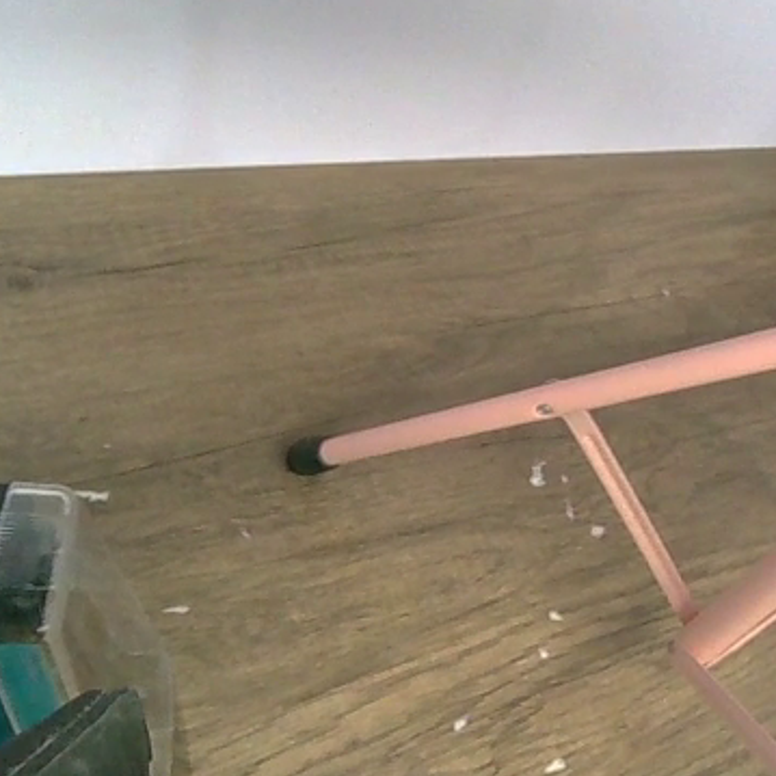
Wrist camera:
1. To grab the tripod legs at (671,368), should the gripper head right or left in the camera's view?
right
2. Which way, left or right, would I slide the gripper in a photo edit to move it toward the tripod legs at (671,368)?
right
